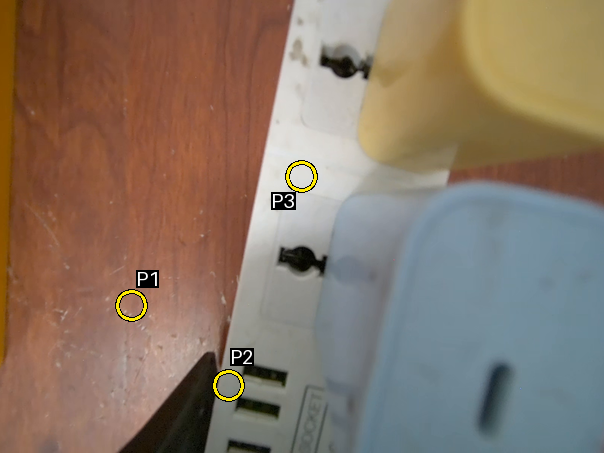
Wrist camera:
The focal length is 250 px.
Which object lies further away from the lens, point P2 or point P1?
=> point P1
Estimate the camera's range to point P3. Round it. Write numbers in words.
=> three inches
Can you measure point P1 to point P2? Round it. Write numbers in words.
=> two inches
